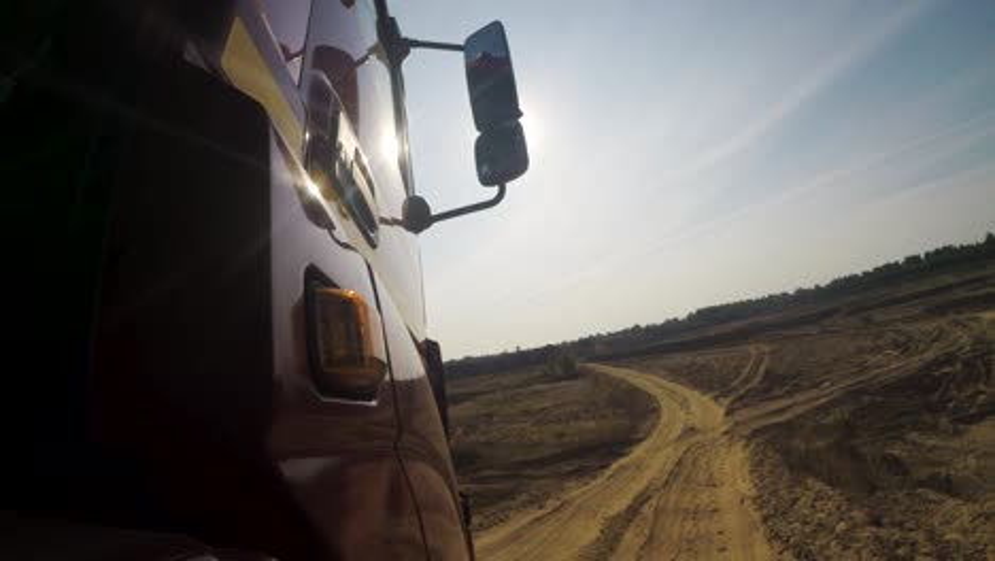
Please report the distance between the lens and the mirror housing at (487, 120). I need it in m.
~2.23 metres
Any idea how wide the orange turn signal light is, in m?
~0.11 metres
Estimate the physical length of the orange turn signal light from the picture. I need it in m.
~0.18 metres
